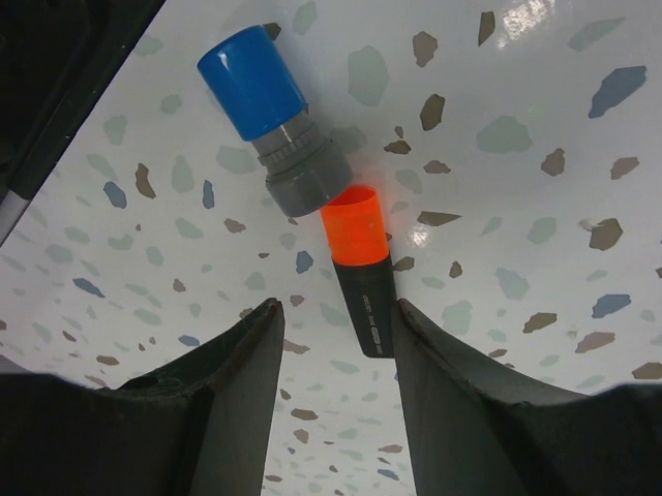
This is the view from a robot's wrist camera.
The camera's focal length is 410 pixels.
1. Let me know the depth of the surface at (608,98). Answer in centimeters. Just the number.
13.8
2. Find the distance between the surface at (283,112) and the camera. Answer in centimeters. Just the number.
13.9
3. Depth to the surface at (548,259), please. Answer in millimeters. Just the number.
183
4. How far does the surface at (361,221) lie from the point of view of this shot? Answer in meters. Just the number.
0.170
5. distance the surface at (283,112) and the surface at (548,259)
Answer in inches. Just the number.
5.2
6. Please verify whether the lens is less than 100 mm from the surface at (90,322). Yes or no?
no
